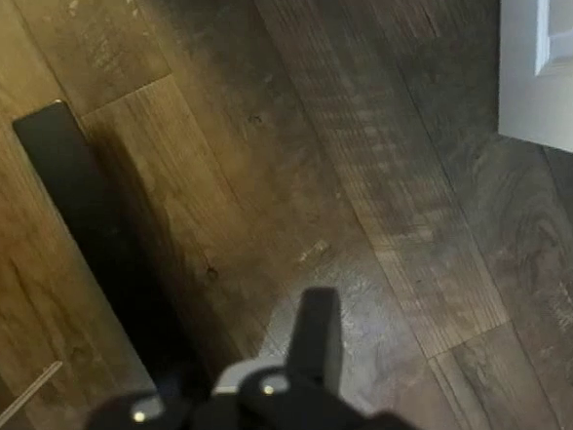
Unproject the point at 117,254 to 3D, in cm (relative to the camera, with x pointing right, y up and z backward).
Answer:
(-23.7, -5.8, -107.5)

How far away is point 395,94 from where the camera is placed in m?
1.092

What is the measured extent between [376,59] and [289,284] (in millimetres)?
376

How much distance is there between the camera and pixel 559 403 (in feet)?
3.755

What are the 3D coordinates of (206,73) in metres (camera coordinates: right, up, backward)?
(-0.115, 0.210, -1.115)

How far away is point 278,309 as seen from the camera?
1.163 meters

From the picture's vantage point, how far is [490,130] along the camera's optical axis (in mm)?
1086

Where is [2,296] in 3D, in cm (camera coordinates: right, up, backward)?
(-43.5, -13.0, -119.9)

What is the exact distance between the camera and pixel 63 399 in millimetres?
1219

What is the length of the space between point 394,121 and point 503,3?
0.788ft

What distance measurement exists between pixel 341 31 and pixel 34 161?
47.2 centimetres

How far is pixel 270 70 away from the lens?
3.626 feet

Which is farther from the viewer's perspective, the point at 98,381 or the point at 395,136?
the point at 98,381

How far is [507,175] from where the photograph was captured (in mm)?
1095

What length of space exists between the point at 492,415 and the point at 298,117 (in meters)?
0.589

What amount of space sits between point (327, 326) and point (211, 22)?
1.020 meters

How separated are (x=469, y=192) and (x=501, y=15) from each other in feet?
0.897

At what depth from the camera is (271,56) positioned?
110.1cm

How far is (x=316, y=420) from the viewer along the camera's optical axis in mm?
105
